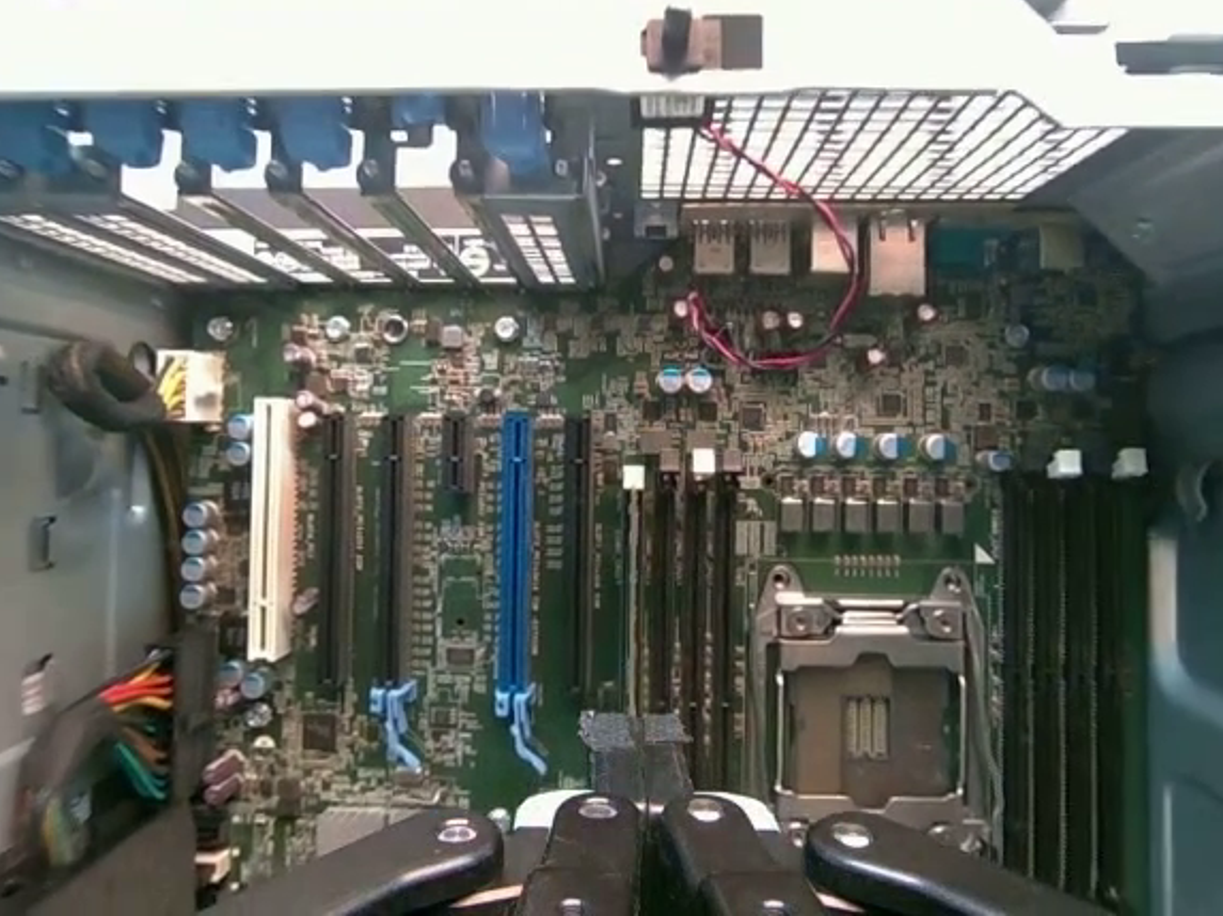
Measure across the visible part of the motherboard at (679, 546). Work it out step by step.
Actual size: about 30.8 cm
Opposite edges: (188, 549), (1121, 544)
Size in pixels = sqrt((1121 - 188)^2 + (549 - 544)^2) = 933 px
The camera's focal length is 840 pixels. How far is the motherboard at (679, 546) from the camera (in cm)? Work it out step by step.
Distance = focal length * actual size / size in pixels = 840 * 30.8 / 933 = 27.7 cm
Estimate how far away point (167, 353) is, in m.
0.27
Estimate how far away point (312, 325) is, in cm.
29.0
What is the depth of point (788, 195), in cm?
24.2
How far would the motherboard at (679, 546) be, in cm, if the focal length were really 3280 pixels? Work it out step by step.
Distance = focal length * actual size / size in pixels = 3280 * 30.8 / 933 = 108.3 cm
